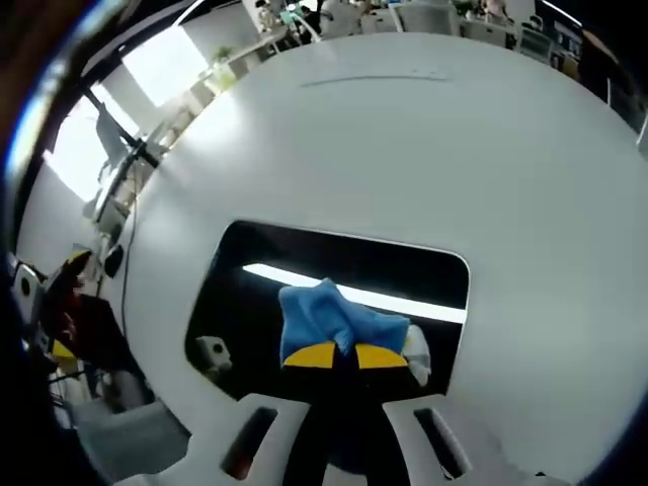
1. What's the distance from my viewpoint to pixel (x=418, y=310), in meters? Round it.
0.13 meters.
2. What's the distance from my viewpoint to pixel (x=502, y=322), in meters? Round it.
0.11 meters.
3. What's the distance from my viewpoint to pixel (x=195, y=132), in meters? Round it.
0.44 meters.
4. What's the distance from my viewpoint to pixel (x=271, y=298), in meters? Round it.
0.16 meters.
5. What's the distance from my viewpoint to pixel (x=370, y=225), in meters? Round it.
0.17 meters.
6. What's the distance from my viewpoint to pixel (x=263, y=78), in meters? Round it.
0.48 meters.
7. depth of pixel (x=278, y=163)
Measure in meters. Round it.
0.24 meters.
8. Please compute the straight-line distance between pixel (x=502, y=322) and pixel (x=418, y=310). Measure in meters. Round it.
0.07 meters.
